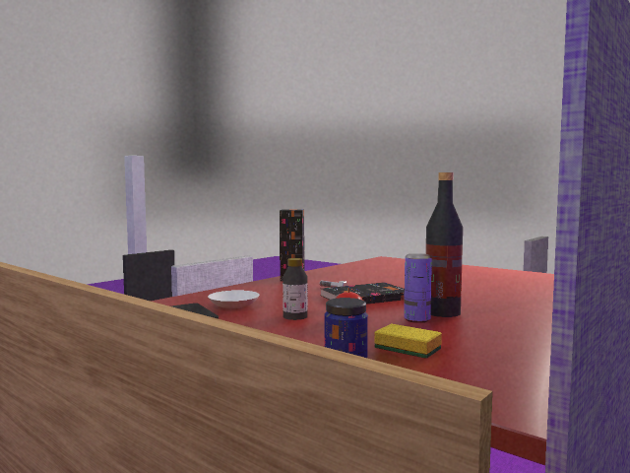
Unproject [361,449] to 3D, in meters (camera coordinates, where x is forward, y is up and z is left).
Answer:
(0.371, -0.161, -0.035)

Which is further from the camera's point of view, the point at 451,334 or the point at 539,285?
the point at 539,285

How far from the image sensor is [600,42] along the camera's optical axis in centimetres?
50.8

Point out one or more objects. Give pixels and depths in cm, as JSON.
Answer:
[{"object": "can", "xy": [417, 288], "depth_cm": 97.5}, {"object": "sponge", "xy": [408, 340], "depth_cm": 79.4}, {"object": "book", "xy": [368, 292], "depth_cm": 119.2}, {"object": "bowl", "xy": [233, 297], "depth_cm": 117.1}]

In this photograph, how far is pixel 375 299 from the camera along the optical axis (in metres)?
1.16

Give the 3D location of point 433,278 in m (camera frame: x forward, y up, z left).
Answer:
(1.032, -0.088, -0.249)

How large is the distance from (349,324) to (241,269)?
1.96 meters

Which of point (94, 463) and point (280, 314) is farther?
point (280, 314)

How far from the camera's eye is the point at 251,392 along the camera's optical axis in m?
0.45

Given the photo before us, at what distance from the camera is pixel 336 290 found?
1.22 meters

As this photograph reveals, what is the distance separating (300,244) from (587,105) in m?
1.00

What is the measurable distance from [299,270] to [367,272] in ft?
1.99

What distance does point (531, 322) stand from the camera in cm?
98.6

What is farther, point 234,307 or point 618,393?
point 234,307

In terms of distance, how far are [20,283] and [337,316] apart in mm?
513

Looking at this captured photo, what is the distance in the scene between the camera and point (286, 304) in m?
1.01

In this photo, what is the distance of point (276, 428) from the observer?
16.93 inches

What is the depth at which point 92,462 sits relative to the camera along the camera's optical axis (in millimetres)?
671
